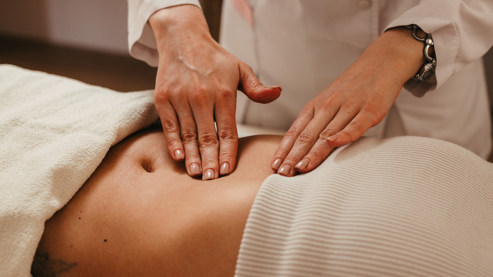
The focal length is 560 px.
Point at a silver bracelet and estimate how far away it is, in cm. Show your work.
Location: (430, 58)
Edge pixels: (418, 26), (428, 79)
Size in the image = sqrt((428 - 418)^2 + (79 - 26)^2) = 54 px
Real size ≈ 5.5 cm
Distance = focal length * real size / size in the image = 560 * 5.5 / 54 = 57.0 cm
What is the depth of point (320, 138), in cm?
49.1
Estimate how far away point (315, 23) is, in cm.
67.5
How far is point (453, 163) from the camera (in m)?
0.452
